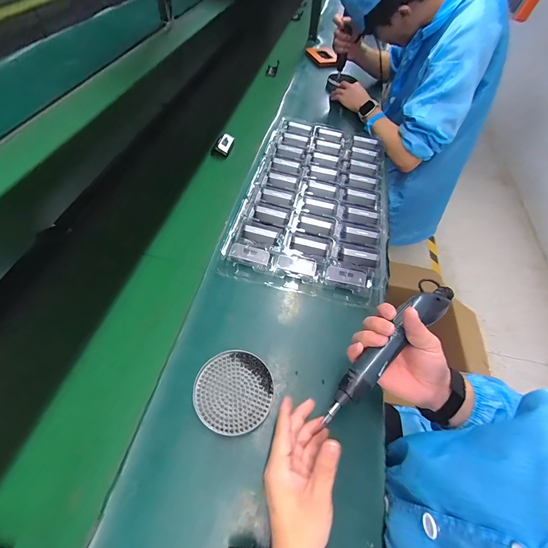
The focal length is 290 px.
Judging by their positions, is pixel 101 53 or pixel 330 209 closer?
pixel 330 209

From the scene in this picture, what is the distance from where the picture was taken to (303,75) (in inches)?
42.79

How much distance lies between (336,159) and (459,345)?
841mm

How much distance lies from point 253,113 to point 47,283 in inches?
40.89

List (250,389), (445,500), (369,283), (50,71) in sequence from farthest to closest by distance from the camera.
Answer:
1. (50,71)
2. (369,283)
3. (250,389)
4. (445,500)

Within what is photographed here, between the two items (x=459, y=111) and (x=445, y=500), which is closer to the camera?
(x=445, y=500)

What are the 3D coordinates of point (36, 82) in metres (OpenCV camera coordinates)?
(-0.910, -0.735, 1.109)

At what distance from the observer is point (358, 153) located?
2.447 feet

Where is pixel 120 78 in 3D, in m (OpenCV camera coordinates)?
(-0.662, -0.844, 1.252)

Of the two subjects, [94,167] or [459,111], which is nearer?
[459,111]

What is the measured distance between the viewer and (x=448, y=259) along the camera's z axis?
4.966ft

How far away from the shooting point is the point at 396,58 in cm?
105.5

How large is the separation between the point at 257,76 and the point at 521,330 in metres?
1.61

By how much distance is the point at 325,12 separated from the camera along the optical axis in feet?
4.51

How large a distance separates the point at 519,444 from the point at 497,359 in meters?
1.35

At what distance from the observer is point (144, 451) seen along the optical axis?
378mm

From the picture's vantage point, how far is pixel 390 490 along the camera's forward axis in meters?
0.38

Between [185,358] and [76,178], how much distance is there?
1.14 metres

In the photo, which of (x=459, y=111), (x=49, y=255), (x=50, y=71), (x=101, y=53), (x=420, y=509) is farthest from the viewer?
(x=101, y=53)

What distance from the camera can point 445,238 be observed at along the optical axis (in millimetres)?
1540

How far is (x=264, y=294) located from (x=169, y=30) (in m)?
1.65

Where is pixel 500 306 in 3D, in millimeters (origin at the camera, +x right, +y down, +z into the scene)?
(1097, 159, 1404)

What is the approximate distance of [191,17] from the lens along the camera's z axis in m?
1.49
